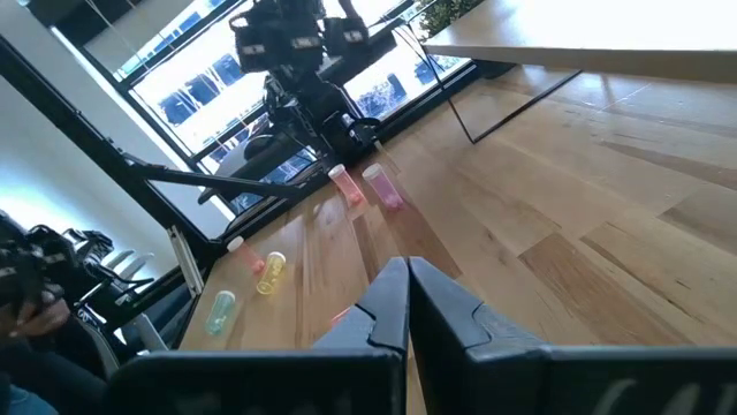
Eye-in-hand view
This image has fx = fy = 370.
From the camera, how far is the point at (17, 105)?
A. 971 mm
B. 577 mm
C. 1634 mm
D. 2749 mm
D
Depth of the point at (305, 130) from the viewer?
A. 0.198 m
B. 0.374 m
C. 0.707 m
C
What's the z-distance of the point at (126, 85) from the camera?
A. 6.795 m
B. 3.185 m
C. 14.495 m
B
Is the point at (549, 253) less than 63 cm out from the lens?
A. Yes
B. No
A
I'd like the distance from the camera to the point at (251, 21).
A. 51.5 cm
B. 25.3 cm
A
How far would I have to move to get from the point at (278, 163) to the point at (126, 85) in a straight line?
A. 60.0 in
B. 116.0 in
B
